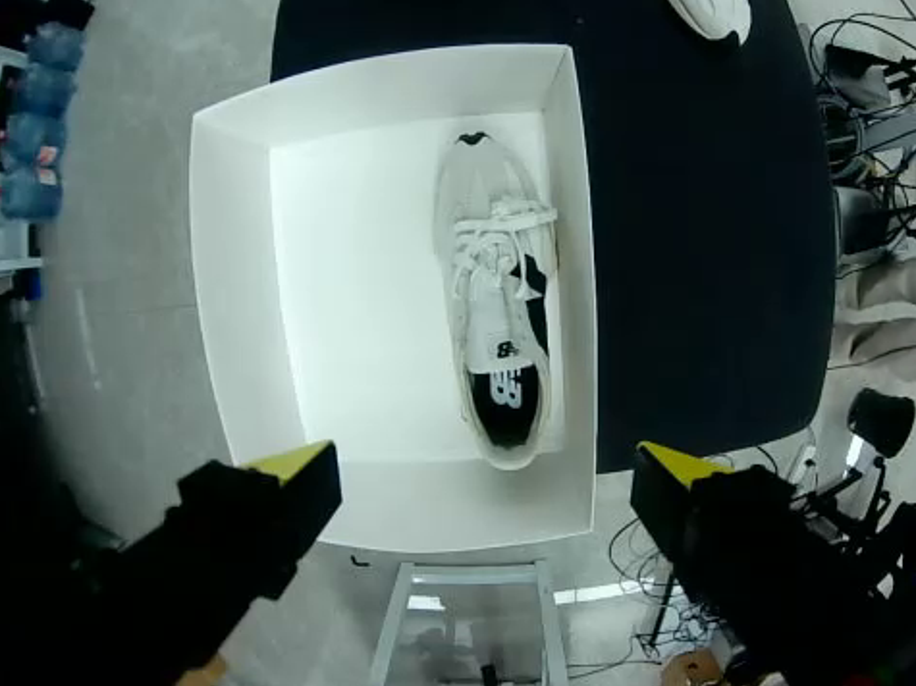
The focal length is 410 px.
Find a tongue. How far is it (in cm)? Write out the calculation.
Location: (492, 345)
Edge pixels: (483, 273), (500, 370)
Span in the image = √((500 - 483)² + (370 - 273)²) = 98 px
True span ≈ 7.7 cm
Depth = focal length × true span / span in the image = 410 × 7.7 / 98 = 32.2 cm
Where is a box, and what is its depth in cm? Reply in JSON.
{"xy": [311, 166], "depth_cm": 38.6}
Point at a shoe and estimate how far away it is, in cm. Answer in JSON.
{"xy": [496, 249], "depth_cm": 32.4}
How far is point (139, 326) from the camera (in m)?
1.23
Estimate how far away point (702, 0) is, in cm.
30.4
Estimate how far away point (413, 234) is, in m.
0.40
